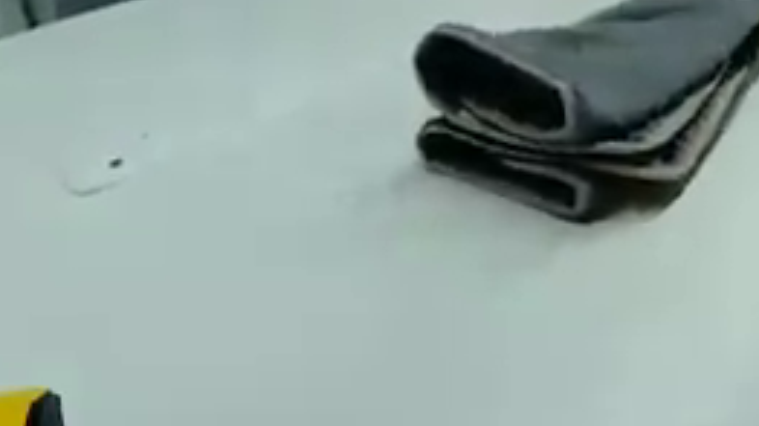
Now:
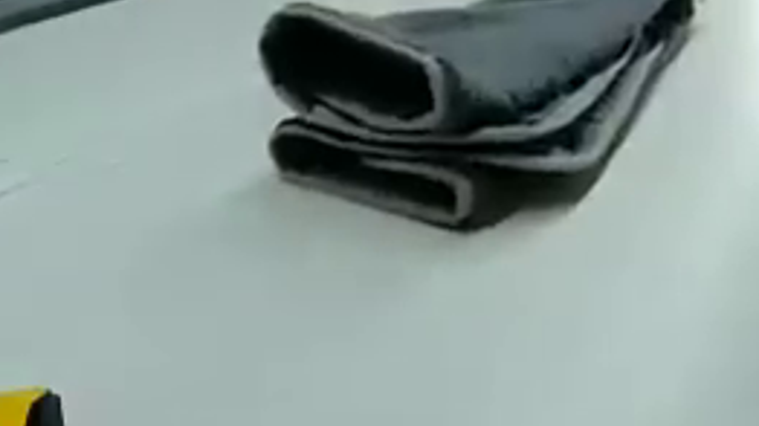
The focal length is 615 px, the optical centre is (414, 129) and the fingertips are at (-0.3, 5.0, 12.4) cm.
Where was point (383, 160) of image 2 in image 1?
[517, 161]
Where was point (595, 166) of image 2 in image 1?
[686, 175]
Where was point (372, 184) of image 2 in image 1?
[504, 178]
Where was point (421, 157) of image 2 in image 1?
[548, 161]
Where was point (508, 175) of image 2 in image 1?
[617, 180]
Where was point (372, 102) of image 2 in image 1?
[510, 112]
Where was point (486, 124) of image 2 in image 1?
[603, 139]
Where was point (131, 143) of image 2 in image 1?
[275, 128]
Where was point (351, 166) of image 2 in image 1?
[488, 163]
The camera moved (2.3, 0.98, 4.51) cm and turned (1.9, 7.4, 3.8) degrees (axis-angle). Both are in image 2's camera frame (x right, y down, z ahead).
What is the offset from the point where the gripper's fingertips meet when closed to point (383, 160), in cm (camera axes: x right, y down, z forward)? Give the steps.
Same point in image 1: (517, 161)
Lens distortion: small
Corrected for the turn = (517, 161) rotated by (-1.9, -7.4, -3.8) degrees = (439, 177)
Parallax in x = 439 − 383 = 56 px
Pixels from centre = 439 − 414 = 25 px
Depth = (focal length × move right − pixels from centre × move ahead) ÷ parallax = (615 × 2.3 − 25 × 4.51) ÷ 56 = (1414.5 − 112.75) ÷ 56 = 1301.75 ÷ 56 = 23.2 cm
Right of the camera = (x − centre x) × depth ÷ focal length = (383 − 414) × 23.2 ÷ 615 = -1.2 cm
Down from the camera = (y − centre y) × depth ÷ focal length = (160 − 129) × 23.2 ÷ 615 = 1.2 cm
Offset = (right, down, depth) − fingertips = (-1.2, 1.2, 23.2) − (-0.3, 5.0, 12.4) = (-0.9, -3.8, 10.8) cm
Would the fingertips close on that exact spot? no
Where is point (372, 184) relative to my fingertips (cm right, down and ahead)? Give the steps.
Same point in image 1: (504, 178)
Lens distortion: small
Corrected for the turn = (504, 178) rotated by (-1.9, -7.4, -3.8) degrees = (428, 195)
Parallax in x = 428 − 372 = 56 px
Pixels from centre = 428 − 414 = 14 px
Depth = (focal length × move right − pixels from centre × move ahead) ÷ parallax = (615 × 2.3 − 14 × 4.51) ÷ 56 = (1414.5 − 63.14) ÷ 56 = 1351.36 ÷ 56 = 24.1 cm
Right of the camera = (x − centre x) × depth ÷ focal length = (372 − 414) × 24.1 ÷ 615 = -1.6 cm
Down from the camera = (y − centre y) × depth ÷ focal length = (184 − 129) × 24.1 ÷ 615 = 2.2 cm
Offset = (right, down, depth) − fingertips = (-1.6, 2.2, 24.1) − (-0.3, 5.0, 12.4) = (-1.3, -2.8, 11.7) cm
Would the fingertips close on that exact spot? no
